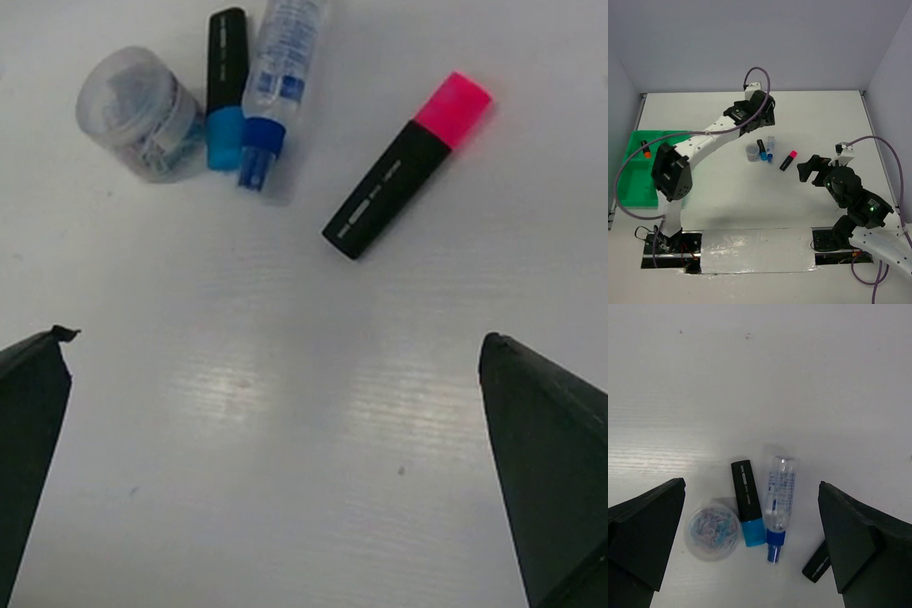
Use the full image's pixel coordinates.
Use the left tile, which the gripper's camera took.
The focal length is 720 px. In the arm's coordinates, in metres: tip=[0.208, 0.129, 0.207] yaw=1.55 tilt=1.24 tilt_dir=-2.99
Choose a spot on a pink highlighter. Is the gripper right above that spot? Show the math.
Pink highlighter: pixel (408, 164)
Where the gripper would land: (481, 436)
Gap right in the image ≈ -0.022 m
Gap up in the image ≈ 0.128 m
Image right, in the arm's axes = (cos(yaw), sin(yaw)) = (cos(1.55), sin(1.55)) = (0.021, 1.000)
Image up, in the arm's axes = (-sin(yaw), cos(yaw)) = (-1.000, 0.021)
Move = gap right × image right + gap up × image up = -0.022 × (0.021, 1.000) + 0.128 × (-1.000, 0.021) = (-0.128, -0.019) m
Goal = tip + move = (0.208, 0.129) + (-0.128, -0.019) = (0.080, 0.110) m
Length of the move = √((-0.128)² + (-0.019)²) = 0.129 m
Lined up (within 0.02 m)? 0.129 ≥ 0.02, so no
